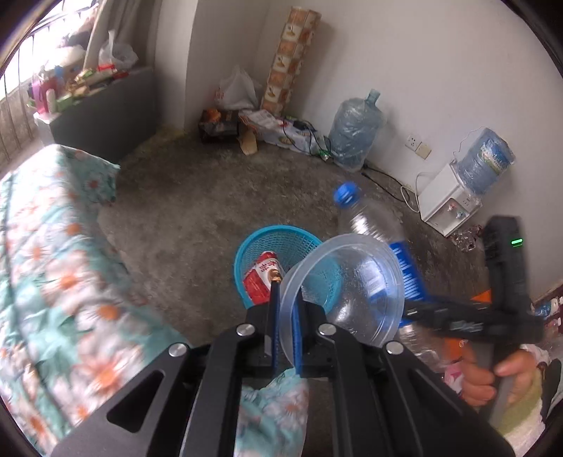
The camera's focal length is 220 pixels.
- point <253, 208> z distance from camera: 85 centimeters.
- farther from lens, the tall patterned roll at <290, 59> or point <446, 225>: Point <446, 225>.
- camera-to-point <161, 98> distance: 88 centimeters.
